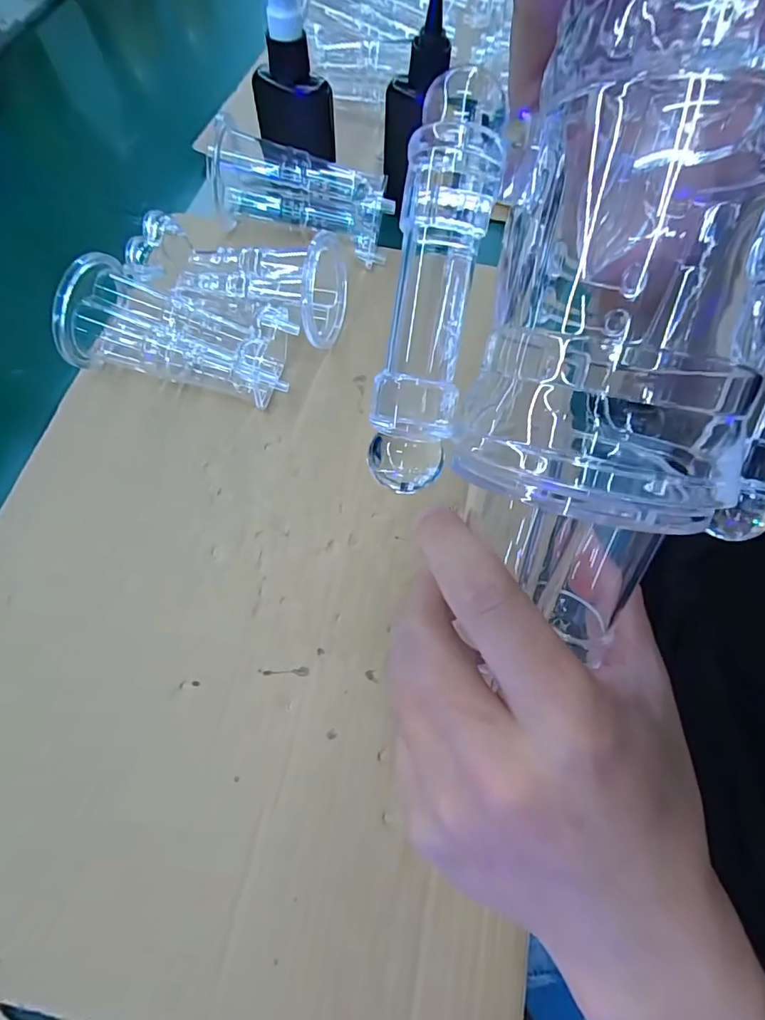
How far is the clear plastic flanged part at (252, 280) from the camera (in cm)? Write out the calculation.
Opposite edges: (143, 218), (347, 302)
Physical size ≈ 15.2 cm
Size in pixels = √((347 − 143)² + (302 − 218)²) = 221 px
Focal length ≈ 480 px
Distance = focal length × physical size / size in pixels = 480 × 15.2 / 221 = 33.0 cm
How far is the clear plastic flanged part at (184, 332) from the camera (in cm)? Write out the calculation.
Opposite edges: (52, 310), (288, 386)
Physical size ≈ 16.1 cm
Size in pixels = √((288 − 52)² + (386 − 310)²) = 248 px
Distance = focal length × physical size / size in pixels = 480 × 16.1 / 248 = 31.2 cm
